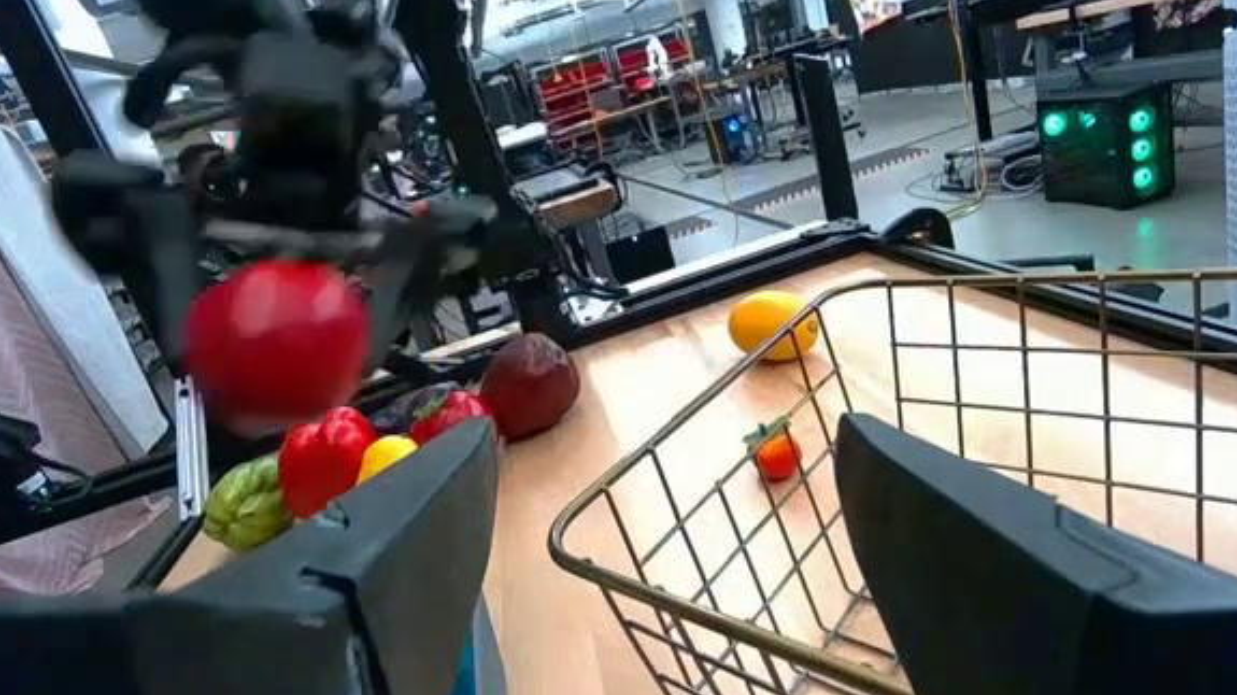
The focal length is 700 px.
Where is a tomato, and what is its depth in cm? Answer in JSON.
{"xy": [323, 448], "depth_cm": 51.8}
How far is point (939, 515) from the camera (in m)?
0.079
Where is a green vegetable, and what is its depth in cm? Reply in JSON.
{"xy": [246, 508], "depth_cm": 52.1}
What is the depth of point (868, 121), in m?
4.910
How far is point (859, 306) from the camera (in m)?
0.634
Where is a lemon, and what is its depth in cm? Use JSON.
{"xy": [766, 308], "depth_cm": 57.5}
